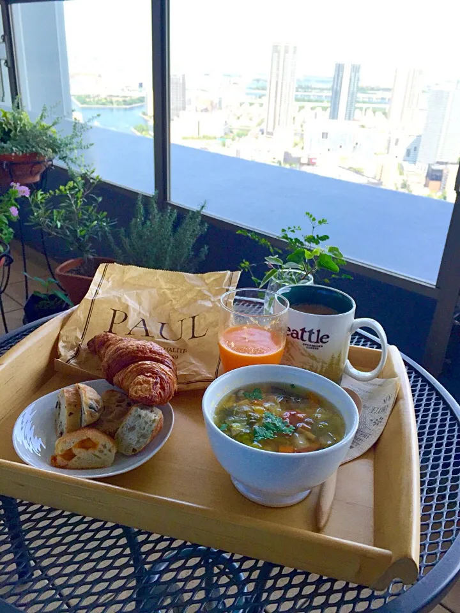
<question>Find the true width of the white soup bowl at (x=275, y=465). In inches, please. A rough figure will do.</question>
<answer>roughly 5 in</answer>
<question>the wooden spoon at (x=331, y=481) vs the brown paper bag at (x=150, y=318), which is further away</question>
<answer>the brown paper bag</answer>
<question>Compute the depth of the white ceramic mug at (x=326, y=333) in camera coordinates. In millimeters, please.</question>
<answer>roughly 778 mm</answer>
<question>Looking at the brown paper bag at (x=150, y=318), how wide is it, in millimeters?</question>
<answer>roughly 189 mm</answer>
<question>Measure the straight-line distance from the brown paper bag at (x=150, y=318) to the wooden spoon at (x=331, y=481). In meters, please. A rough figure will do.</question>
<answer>roughly 0.31 m</answer>
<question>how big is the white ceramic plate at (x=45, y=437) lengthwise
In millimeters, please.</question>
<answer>roughly 152 mm</answer>
